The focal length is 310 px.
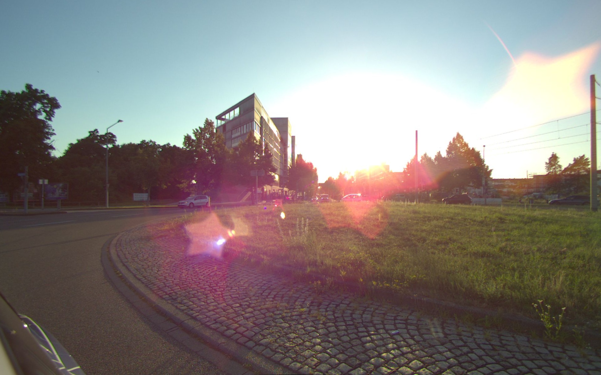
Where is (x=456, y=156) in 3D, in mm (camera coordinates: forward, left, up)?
(66993, -34532, 6209)

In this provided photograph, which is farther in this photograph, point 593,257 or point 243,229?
point 243,229

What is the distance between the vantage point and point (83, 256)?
7.36 metres

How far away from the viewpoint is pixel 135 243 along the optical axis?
8787 mm

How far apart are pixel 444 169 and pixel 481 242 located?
68.6 m

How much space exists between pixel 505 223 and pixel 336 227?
608cm

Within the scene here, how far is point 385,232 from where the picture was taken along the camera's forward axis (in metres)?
8.90

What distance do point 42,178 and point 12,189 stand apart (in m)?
3.24

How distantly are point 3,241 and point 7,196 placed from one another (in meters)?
40.8

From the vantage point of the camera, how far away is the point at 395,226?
10.4 m

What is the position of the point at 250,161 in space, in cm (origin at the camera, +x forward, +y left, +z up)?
(5448, 794, 431)

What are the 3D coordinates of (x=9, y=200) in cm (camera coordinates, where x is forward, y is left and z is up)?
(4088, 3749, -179)

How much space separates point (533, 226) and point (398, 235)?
5.09 m

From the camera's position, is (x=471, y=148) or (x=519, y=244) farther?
(x=471, y=148)

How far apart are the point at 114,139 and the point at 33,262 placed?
246ft

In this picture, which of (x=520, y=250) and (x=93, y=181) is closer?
(x=520, y=250)

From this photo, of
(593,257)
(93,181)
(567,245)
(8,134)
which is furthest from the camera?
(93,181)

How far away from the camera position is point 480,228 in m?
9.24

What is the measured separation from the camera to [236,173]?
5275 centimetres

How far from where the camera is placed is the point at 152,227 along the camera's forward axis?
43.7ft

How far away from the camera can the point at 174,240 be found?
29.8 ft

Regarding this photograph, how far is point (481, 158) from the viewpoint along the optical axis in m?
66.0

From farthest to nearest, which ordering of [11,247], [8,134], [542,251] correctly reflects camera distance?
[8,134] > [11,247] > [542,251]
